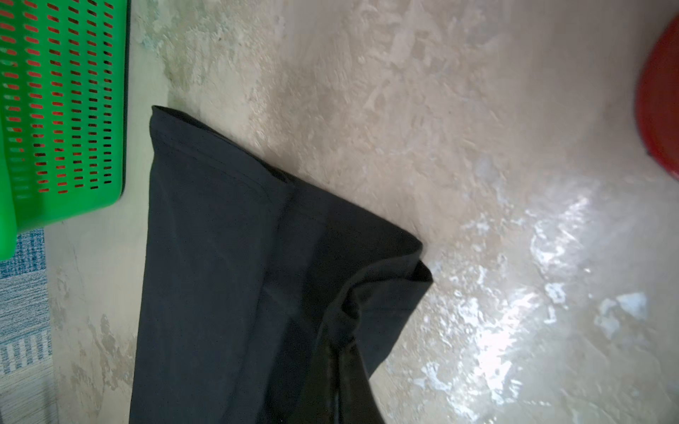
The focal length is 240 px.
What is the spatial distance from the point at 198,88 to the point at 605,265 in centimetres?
29.8

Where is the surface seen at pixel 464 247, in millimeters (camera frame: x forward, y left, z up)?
(142, -77, -21)

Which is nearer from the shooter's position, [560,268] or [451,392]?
[560,268]

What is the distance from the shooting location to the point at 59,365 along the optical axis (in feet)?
1.506

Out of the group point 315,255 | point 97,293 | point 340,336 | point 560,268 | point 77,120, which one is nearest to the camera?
point 340,336

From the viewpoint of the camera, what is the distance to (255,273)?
0.202 m

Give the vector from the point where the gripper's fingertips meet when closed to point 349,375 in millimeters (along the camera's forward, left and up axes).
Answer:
(-24, -5, 5)

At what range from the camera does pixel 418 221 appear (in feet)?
0.493

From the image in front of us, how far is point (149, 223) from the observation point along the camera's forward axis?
25.5 cm

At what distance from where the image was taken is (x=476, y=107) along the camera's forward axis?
5.10 inches

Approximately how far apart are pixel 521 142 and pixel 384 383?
174 millimetres

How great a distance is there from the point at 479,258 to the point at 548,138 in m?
0.068

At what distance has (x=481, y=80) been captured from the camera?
0.417 ft

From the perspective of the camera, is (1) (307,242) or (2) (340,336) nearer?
(2) (340,336)

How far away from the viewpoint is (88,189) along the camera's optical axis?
236 millimetres

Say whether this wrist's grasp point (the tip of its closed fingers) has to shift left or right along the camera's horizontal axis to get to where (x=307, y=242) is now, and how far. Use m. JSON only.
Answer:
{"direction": "left", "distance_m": 0.021}

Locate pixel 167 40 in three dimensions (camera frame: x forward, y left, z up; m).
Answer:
(0.216, 0.154, 0.145)

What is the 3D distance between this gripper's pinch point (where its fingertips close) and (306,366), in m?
0.130

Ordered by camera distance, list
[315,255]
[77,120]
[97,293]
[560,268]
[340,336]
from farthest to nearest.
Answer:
[97,293] → [77,120] → [315,255] → [560,268] → [340,336]

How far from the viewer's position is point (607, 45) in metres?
0.106

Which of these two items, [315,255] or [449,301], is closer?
[449,301]

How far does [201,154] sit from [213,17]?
0.104 metres

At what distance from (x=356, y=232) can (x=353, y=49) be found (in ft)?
0.367

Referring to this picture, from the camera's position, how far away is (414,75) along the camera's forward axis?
0.459ft

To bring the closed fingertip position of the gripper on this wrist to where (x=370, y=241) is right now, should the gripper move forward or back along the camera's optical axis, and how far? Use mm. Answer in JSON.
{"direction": "forward", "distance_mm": 69}

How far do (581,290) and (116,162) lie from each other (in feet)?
1.294

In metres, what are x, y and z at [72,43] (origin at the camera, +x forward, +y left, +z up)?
(0.194, 0.216, 0.128)
